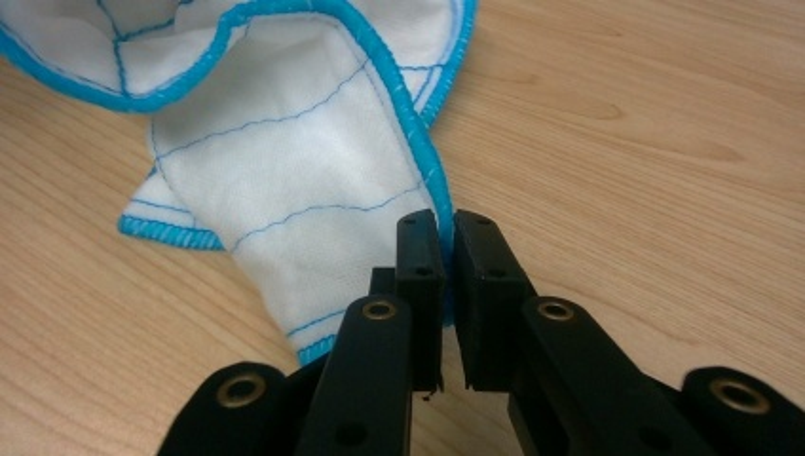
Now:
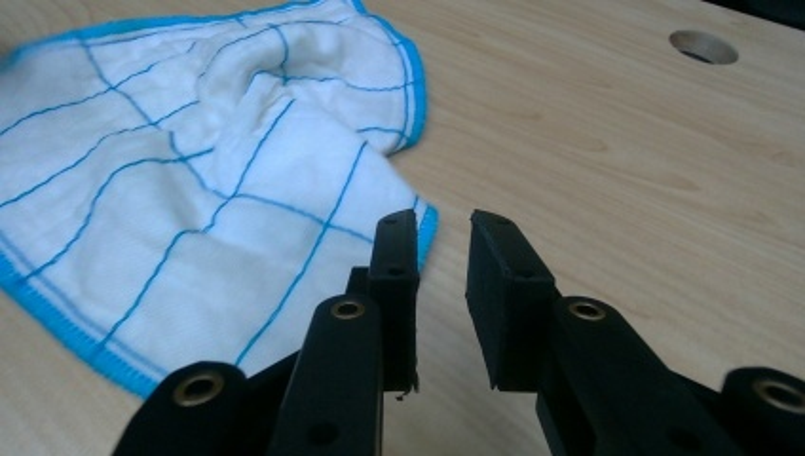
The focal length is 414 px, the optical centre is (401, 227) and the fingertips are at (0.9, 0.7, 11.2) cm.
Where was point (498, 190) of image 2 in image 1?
[490, 180]
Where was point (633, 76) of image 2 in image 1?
[647, 20]
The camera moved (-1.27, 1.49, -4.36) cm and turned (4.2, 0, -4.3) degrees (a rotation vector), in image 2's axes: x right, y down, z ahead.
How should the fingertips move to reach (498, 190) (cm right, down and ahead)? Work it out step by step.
Same point in image 1: (490, 180)
Lens distortion: small
With the camera's turn undone = (490, 180) rotated by (-4.2, 0, 4.3) degrees = (492, 217)
Parallax in y = 217 - 190 = 27 px
Pixels from centre = 217 - 227 = -10 px
Depth = (focal length * move down - pixels from centre * move ahead) / parallax = (414 * 1.49 - (-10) * (-4.36)) / 27 = (616.86 - 43.6) / 27 = 573.26 / 27 = 21.2 cm
Right of the camera = (x - centre x) * depth / focal length = (498 - 401) * 21.2 / 414 = 5.0 cm
Down from the camera = (y - centre y) * depth / focal length = (190 - 227) * 21.2 / 414 = -1.9 cm
From the fingertips = (right, down, depth) - fingertips = (5.0, -1.9, 21.2) - (0.9, 0.7, 11.2) = (4.1, -2.6, 10.0) cm
Would closing now pinch that exact spot? no
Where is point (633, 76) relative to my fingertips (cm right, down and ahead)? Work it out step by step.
Same point in image 1: (647, 20)
Lens distortion: small
With the camera's turn undone = (647, 20) rotated by (-4.2, 0, 4.3) degrees = (653, 75)
Parallax in x = 653 - 633 = 20 px
Pixels from centre = 653 - 401 = 252 px
Depth = (focal length * move right - pixels from centre * move ahead) / parallax = (414 * (-1.27) - 252 * (-4.36)) / 20 = (-525.78 - (-1098.72)) / 20 = 572.94 / 20 = 28.6 cm
Right of the camera = (x - centre x) * depth / focal length = (633 - 401) * 28.6 / 414 = 16.0 cm
Down from the camera = (y - centre y) * depth / focal length = (76 - 227) * 28.6 / 414 = -10.4 cm
From the fingertips = (right, down, depth) - fingertips = (16.0, -10.4, 28.6) - (0.9, 0.7, 11.2) = (15.1, -11.1, 17.4) cm
Would closing now pinch that exact spot? no
